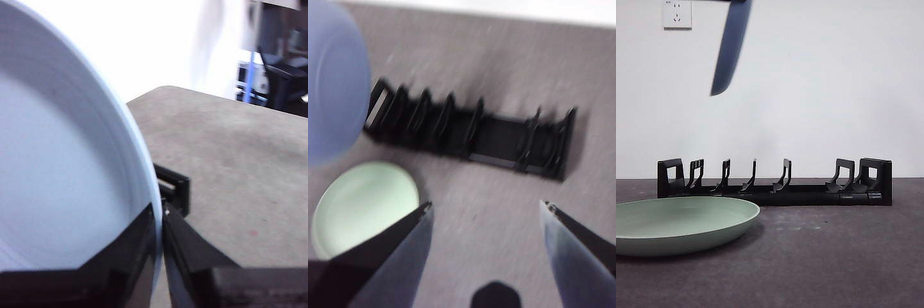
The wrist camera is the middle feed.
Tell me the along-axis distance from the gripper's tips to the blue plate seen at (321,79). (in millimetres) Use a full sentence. To be level with the blue plate seen at (321,79), the gripper must still advance 225 mm.
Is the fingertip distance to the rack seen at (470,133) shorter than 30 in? yes
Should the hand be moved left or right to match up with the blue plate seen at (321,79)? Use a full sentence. To reach the blue plate seen at (321,79), the hand has to go left.
